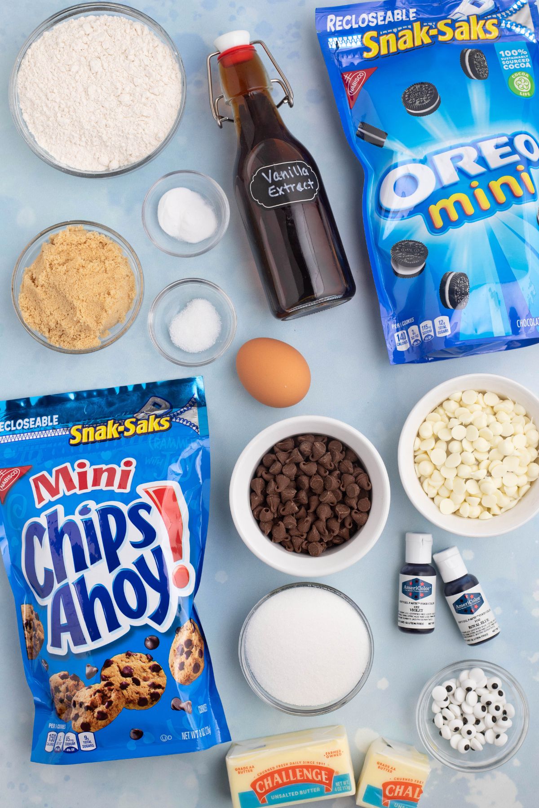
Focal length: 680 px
1. Say whether the white bowl of mini chocolate chips at 309,496 is located less than 38in from the camera that shot this. (yes/no)
yes
2. Say whether the small glass bowl of salt at 192,322 is located less than 32in from the camera that shot this. (yes/no)
yes
3. Say whether the glass bowl of brown sugar at 77,286 is located less than 8in from the camera that shot this. (yes/no)
no
4. Say whether the royal blue gel food color bottle at 466,599 is located less than 8in from the camera that shot this. (yes/no)
no
5. Say whether the point at 534,470 is located less than 8in from the camera that shot this. (yes/no)
no
